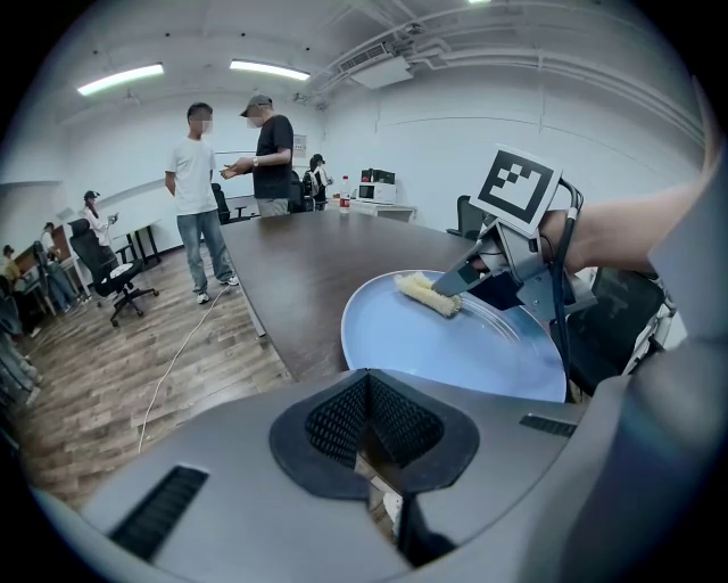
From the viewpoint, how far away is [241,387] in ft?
2.619

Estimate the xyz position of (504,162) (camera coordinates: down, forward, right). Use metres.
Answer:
(-0.109, 0.104, 0.120)

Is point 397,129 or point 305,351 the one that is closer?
point 305,351

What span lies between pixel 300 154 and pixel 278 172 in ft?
12.624

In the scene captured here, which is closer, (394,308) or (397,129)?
(394,308)

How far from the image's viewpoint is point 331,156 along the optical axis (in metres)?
3.801

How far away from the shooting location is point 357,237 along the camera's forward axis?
53.7 centimetres

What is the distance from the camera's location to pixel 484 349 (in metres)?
0.171

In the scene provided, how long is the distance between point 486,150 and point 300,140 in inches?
168.51

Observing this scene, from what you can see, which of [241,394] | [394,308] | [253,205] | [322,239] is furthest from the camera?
[253,205]

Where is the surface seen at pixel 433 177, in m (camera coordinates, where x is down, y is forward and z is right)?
(-1.807, 2.406, 1.104)

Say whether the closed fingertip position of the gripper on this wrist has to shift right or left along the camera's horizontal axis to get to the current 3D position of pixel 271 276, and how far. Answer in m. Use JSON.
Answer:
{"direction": "left", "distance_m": 0.181}

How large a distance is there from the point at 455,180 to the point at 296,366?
119.63 inches

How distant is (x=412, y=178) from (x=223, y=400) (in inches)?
141.72

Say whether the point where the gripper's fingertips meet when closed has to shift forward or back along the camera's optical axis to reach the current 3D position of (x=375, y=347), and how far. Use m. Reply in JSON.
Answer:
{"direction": "forward", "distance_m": 0.058}

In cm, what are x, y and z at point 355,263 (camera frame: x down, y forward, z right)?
(-5.1, 35.6, -2.2)

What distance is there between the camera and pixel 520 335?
0.174 metres

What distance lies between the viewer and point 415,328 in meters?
0.198

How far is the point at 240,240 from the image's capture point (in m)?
0.468

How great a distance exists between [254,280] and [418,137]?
11.425 ft

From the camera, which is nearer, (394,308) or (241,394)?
(394,308)

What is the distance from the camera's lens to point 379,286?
234mm

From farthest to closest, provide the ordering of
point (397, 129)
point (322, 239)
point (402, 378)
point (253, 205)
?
1. point (253, 205)
2. point (397, 129)
3. point (322, 239)
4. point (402, 378)

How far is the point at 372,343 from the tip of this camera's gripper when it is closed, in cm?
6.2

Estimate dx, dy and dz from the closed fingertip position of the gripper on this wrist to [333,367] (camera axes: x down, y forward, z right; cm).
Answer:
(2.1, 4.2, -3.8)

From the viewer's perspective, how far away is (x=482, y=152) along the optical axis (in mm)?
1790

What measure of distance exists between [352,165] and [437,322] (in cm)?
434.0
